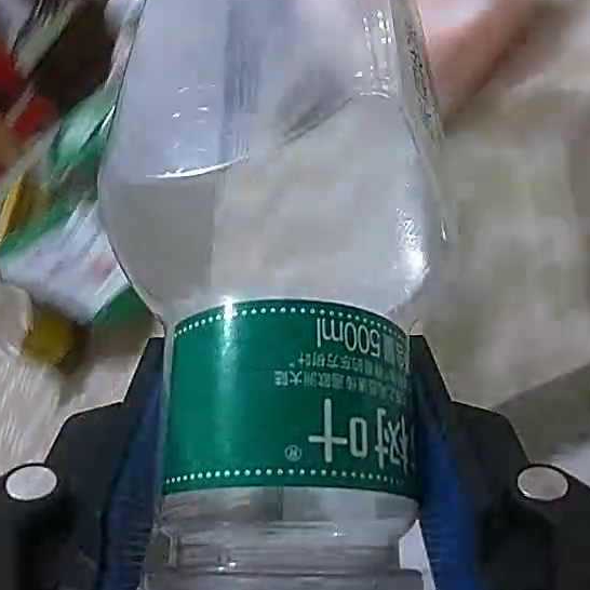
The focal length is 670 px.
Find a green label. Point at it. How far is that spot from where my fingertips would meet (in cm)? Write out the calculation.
Where the fingertips would meet: pixel (289, 387), depth: about 12.9 cm
Green label: pixel (281, 388), depth: about 9.5 cm
Ahead = object depth - fingertip depth = 9.5 - 12.9 = -3.4 cm
Right of the fingertips: about -0.1 cm
Down from the fingertips: about -0.9 cm
Total distance = sqrt(ahead^2 + right^2 + down^2) = sqrt((-3.4)^2 + (-0.1)^2 + (-0.9)^2) = 3.5 cm
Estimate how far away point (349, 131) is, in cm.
11.2
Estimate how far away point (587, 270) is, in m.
0.176
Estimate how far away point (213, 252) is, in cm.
11.1
